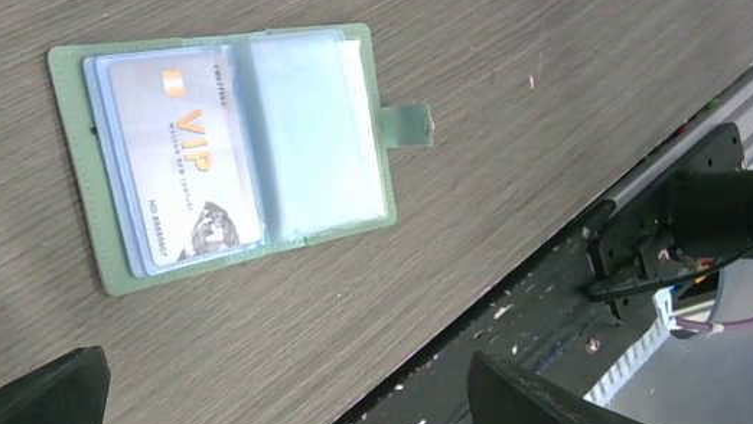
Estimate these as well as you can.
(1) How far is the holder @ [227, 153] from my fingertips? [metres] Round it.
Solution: It's 0.16 m.
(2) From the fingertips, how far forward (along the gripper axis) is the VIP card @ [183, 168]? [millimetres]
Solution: 132 mm forward.
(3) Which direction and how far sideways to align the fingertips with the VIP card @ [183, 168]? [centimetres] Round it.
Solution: It's 5 cm to the left.
